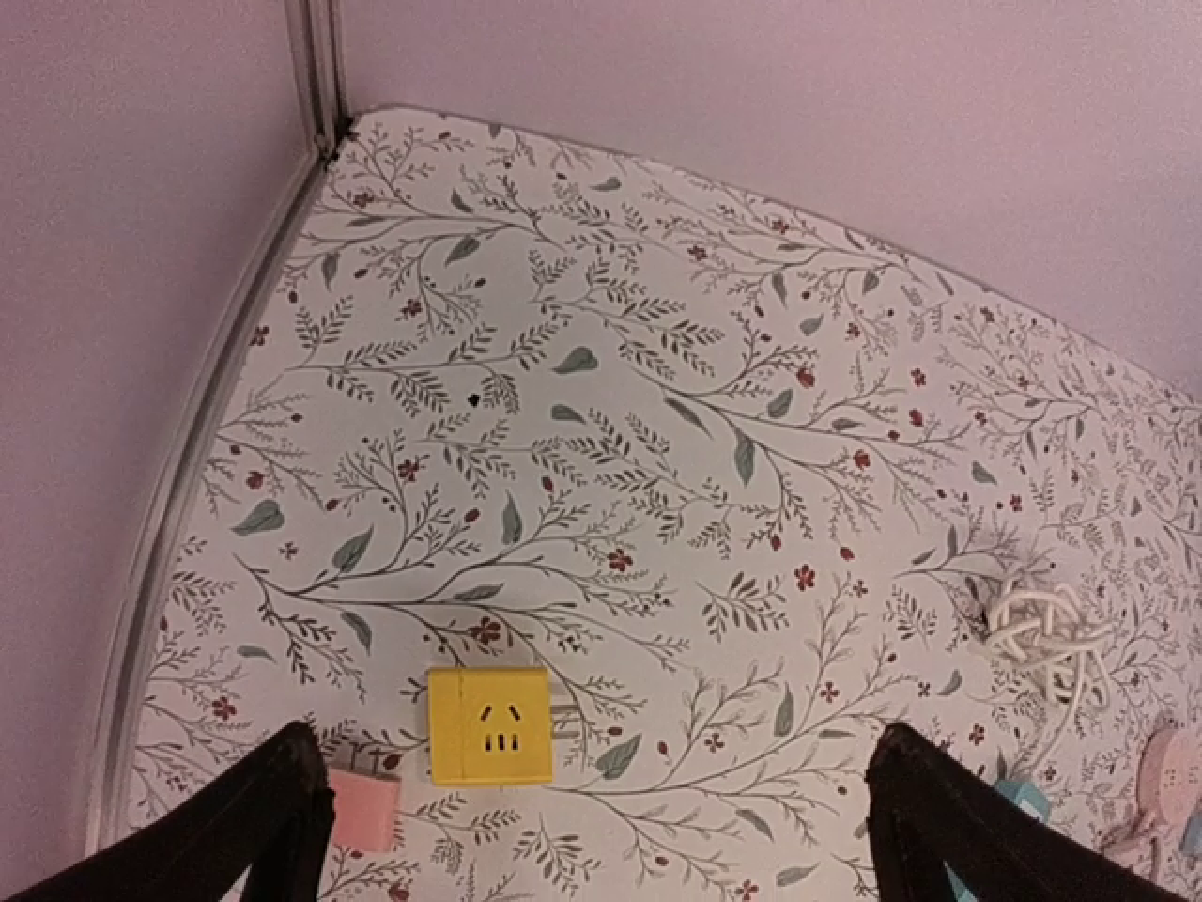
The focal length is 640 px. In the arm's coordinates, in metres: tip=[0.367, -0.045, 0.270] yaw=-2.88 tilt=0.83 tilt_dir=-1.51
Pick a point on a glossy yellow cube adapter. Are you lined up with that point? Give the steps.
Glossy yellow cube adapter: at (491, 713)
Going straight down, the gripper lands at: (500, 711)
Offset right in the picture ≈ -0.004 m
Offset up in the picture ≈ -0.001 m
Picture right, in the arm's axes = (cos(yaw), sin(yaw)) = (cos(-2.88), sin(-2.88)) = (-0.966, -0.259)
Picture up, in the arm's axes = (-sin(yaw), cos(yaw)) = (0.259, -0.966)
Move = offset right × picture right + offset up × picture up = -0.004 × (-0.966, -0.259) + (-0.001) × (0.259, -0.966) = (0.004, 0.002) m
Goal = tip + move = (0.367, -0.045) + (0.004, 0.002) = (0.371, -0.043) m
Length of the move = √(0.004² + 0.002²) = 0.004 m
Lined up (within 0.02 m)? 0.004 < 0.02, so yes
